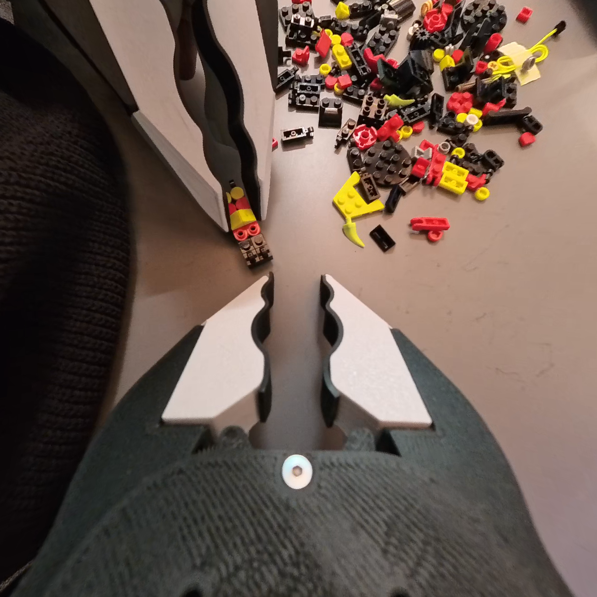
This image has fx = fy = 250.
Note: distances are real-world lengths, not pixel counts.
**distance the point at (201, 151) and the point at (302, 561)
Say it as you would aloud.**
one hundred forty-five millimetres

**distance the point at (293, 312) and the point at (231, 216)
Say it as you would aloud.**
sixty-nine millimetres

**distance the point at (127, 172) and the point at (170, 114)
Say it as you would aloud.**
eighty-five millimetres

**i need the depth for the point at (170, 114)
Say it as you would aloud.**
one hundred eight millimetres

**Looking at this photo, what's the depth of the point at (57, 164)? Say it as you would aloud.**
one hundred seventeen millimetres

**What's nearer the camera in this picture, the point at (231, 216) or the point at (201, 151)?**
the point at (201, 151)

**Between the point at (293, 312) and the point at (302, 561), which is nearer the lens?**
the point at (302, 561)

